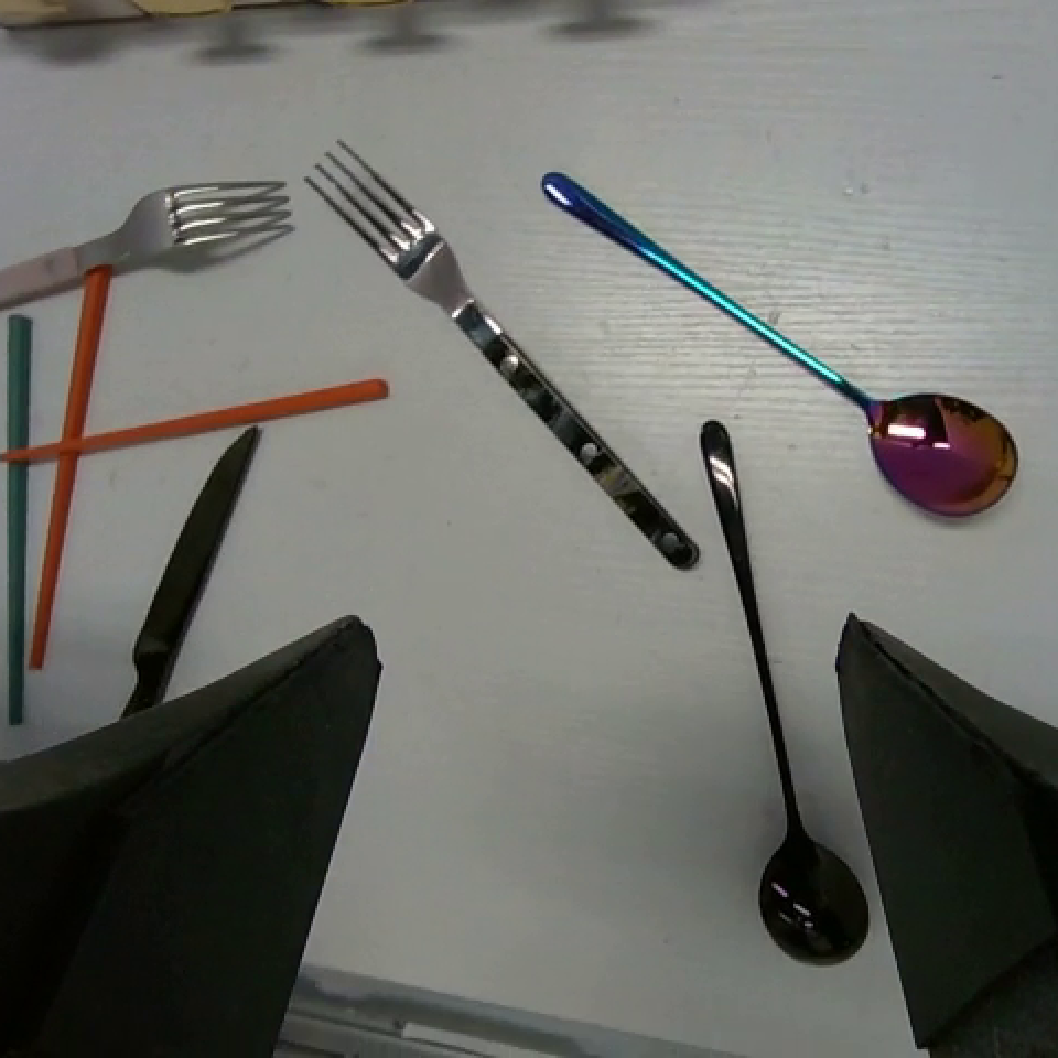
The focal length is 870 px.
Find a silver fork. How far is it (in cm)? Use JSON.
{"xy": [404, 236], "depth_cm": 35.0}
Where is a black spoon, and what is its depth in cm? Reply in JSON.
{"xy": [814, 913], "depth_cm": 32.1}
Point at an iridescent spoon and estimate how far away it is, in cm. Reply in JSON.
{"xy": [942, 450], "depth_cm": 28.6}
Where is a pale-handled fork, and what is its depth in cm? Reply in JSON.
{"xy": [192, 214], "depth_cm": 35.6}
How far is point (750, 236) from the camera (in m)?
0.323
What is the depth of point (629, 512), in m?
0.328
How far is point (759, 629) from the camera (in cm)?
32.4
